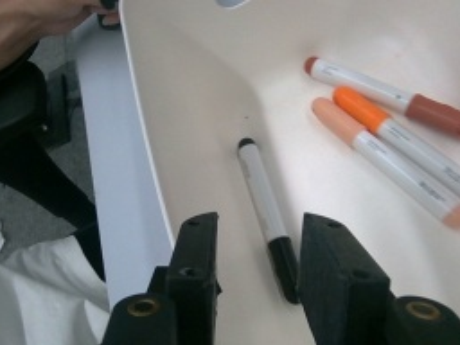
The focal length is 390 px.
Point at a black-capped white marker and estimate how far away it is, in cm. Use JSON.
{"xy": [265, 203], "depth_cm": 27.4}
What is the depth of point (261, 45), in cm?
28.9
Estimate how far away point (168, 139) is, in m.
0.20
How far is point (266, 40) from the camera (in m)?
0.29
